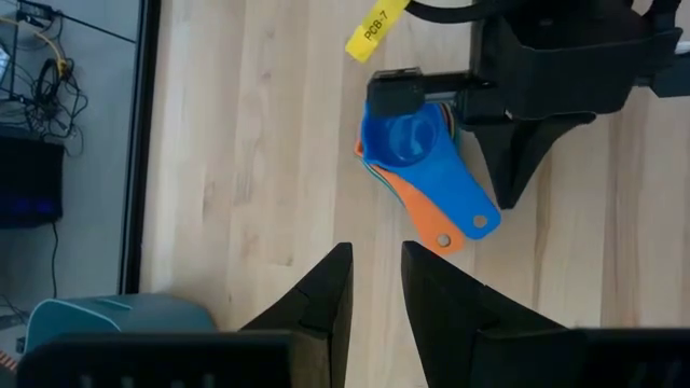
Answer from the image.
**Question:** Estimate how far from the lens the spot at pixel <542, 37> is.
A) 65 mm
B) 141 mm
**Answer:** B) 141 mm

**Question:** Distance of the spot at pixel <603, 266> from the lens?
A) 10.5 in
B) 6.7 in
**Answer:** A) 10.5 in

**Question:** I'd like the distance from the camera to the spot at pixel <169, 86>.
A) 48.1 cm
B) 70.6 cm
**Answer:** A) 48.1 cm

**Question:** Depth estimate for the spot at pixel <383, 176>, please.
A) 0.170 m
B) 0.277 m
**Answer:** B) 0.277 m

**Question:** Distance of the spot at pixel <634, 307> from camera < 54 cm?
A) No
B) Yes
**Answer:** B) Yes

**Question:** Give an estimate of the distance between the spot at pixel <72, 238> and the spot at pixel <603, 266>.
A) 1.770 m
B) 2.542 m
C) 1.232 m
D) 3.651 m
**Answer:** B) 2.542 m

